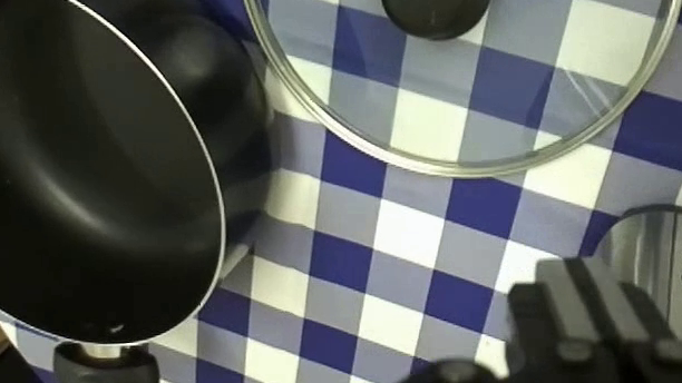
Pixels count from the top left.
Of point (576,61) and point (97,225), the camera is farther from point (97,225).
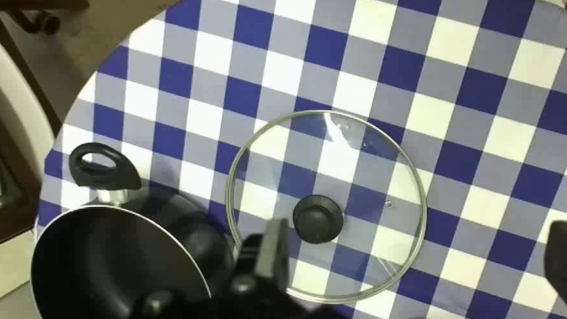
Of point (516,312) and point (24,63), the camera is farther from point (24,63).
